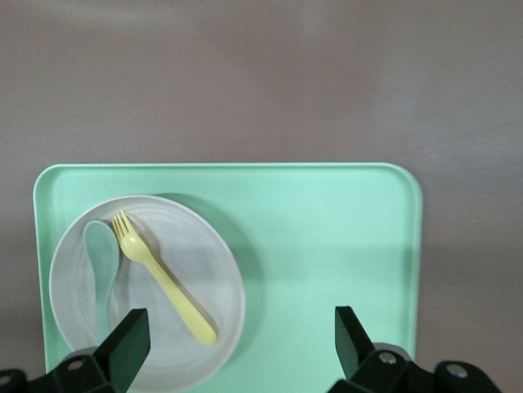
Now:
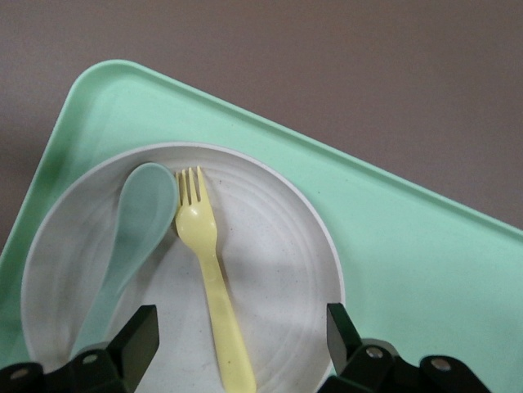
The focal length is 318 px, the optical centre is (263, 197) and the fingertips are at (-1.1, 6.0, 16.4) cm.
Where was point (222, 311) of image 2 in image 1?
[174, 293]
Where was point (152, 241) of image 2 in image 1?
[114, 267]
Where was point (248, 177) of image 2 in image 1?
[152, 204]
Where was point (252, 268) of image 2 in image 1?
[182, 259]
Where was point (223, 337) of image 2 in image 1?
[180, 308]
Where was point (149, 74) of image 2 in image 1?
[72, 167]
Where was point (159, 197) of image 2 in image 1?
[105, 240]
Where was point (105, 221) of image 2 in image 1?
[87, 265]
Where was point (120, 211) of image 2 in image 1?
[89, 257]
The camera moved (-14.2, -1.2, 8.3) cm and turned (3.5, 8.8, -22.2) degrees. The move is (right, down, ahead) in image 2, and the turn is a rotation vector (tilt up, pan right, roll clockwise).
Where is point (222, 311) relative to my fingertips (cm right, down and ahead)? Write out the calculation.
In image 1: (174, 293)
Lens distortion: small
With the camera's turn undone = (174, 293) rotated by (-3.5, -8.8, 22.2) degrees = (80, 267)
Parallax in x = 80 - 222 = -142 px
Pixels from centre = 80 - 263 = -183 px
Depth = (focal length · move right - pixels from centre · move ahead) / parallax = (318 · (-14.2) - (-183) · 8.3) / (-142) = (-4515.6 - (-1518.9)) / (-142) = -2996.7 / (-142) = 21.1 cm
Right of the camera = (x - centre x) · depth / focal length = (222 - 263) · 21.1 / 318 = -2.7 cm
Down from the camera = (y - centre y) · depth / focal length = (311 - 197) · 21.1 / 318 = 7.6 cm
Offset = (right, down, depth) - fingertips = (-2.7, 7.6, 21.1) - (-1.1, 6.0, 16.4) = (-1.6, 1.6, 4.7) cm
If I closed now, would that point be between the fingertips? no
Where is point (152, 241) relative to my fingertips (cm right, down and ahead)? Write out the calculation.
In image 1: (114, 267)
Lens distortion: small
With the camera's turn undone = (114, 267) rotated by (-3.5, -8.8, 22.2) degrees = (27, 216)
Parallax in x = 27 - 152 = -125 px
Pixels from centre = 27 - 263 = -236 px
Depth = (focal length · move right - pixels from centre · move ahead) / parallax = (318 · (-14.2) - (-236) · 8.3) / (-125) = (-4515.6 - (-1958.8)) / (-125) = -2556.8 / (-125) = 20.5 cm
Right of the camera = (x - centre x) · depth / focal length = (152 - 263) · 20.5 / 318 = -7.2 cm
Down from the camera = (y - centre y) · depth / focal length = (241 - 197) · 20.5 / 318 = 2.8 cm
Offset = (right, down, depth) - fingertips = (-7.2, 2.8, 20.5) - (-1.1, 6.0, 16.4) = (-6.1, -3.2, 4.1) cm
If I closed now, would that point be between the fingertips? no
